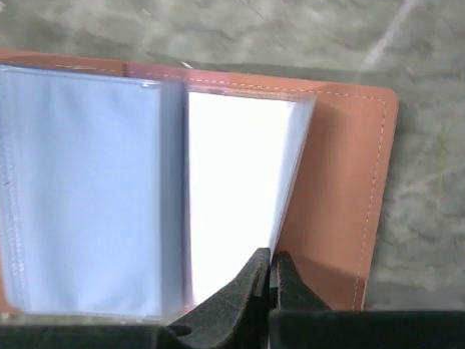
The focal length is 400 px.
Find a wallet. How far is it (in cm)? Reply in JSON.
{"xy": [178, 145], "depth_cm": 14.6}
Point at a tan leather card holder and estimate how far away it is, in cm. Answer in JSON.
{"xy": [331, 226], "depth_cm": 14.4}
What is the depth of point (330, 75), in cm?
13.7
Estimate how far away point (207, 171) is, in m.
0.148
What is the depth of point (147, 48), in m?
0.148
